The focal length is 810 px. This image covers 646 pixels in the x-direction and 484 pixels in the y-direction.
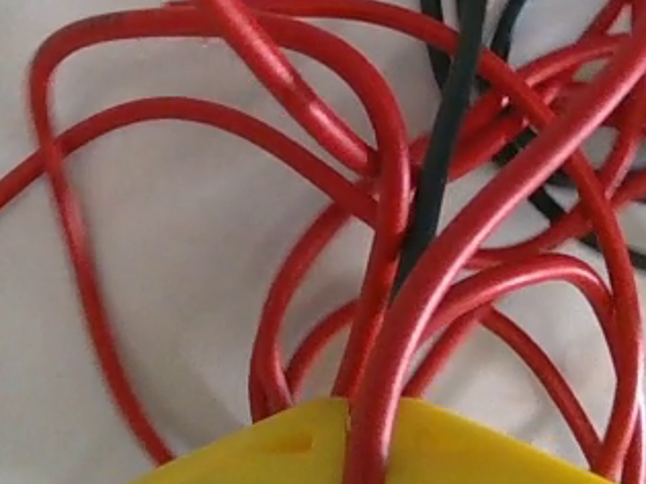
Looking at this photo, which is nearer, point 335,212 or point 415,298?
point 415,298

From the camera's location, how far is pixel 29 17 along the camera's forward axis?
118 millimetres

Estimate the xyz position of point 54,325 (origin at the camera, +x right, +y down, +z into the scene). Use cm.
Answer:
(-4.0, 1.2, 12.5)

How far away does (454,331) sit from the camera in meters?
0.126

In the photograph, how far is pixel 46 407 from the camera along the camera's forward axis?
12.7cm

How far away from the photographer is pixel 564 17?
123 millimetres

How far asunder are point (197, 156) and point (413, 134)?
0.109ft

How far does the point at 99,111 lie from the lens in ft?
0.395

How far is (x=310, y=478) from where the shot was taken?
0.249 feet

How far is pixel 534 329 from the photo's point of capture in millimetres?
130

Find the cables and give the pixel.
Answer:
[575,117]

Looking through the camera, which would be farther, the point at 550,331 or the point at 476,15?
the point at 550,331

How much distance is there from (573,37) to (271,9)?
1.88 inches

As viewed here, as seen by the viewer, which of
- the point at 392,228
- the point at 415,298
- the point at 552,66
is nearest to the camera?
the point at 415,298

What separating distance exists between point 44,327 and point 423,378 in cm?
5.8

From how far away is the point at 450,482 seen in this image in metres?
0.075

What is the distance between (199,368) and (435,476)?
0.059m

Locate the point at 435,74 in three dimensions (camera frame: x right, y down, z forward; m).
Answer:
(0.017, -0.026, 0.121)
